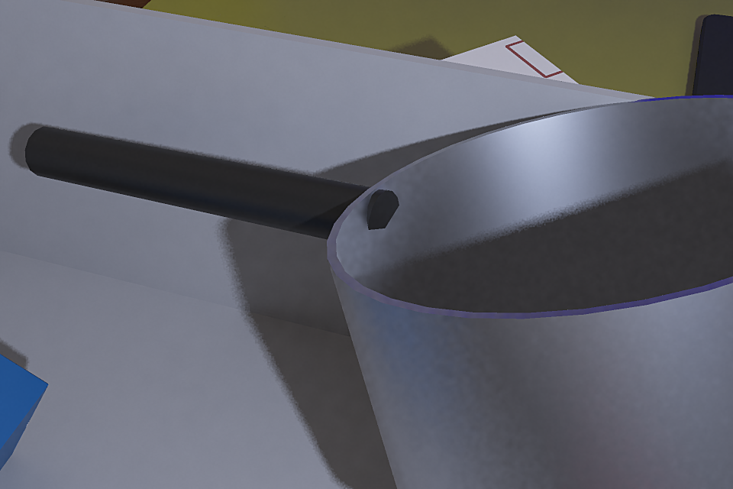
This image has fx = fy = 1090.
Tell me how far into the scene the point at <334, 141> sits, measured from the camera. Approximately 468 millimetres
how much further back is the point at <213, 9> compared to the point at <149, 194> Approximately 368 millimetres
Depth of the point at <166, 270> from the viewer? Approximately 563 millimetres
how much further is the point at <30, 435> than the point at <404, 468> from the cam Approximately 172 millimetres
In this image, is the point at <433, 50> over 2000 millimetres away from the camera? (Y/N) N
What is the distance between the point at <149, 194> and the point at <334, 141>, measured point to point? Approximately 84 millimetres
